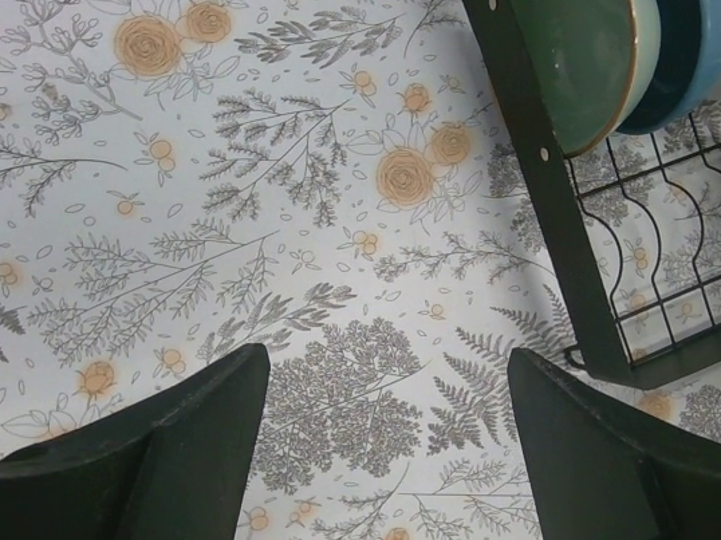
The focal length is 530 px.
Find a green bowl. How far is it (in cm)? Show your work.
Location: (587, 20)
Endpoints: (534, 65), (660, 23)
Span in pixels = sqrt((660 - 534)^2 + (65 - 23)^2) = 133 px
Actual span: about 7.5 cm
Depth = focal length * actual span / span in pixels = 530 * 7.5 / 133 = 29.9 cm
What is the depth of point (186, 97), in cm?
33.1
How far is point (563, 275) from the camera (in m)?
0.34
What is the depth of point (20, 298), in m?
0.31
